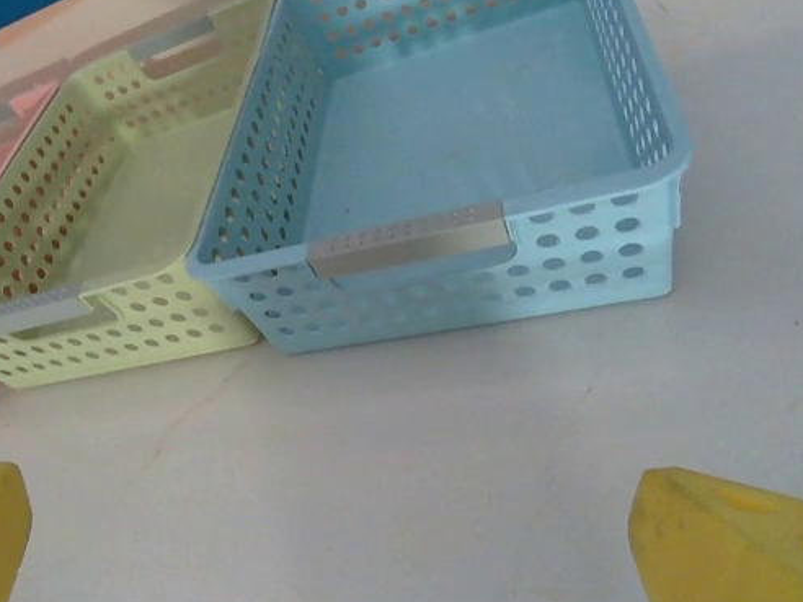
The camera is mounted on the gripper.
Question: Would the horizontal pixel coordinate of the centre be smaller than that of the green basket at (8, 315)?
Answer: no

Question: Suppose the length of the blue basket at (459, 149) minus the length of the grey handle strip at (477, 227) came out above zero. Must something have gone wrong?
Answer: no

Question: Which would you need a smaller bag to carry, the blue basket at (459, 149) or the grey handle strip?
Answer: the grey handle strip

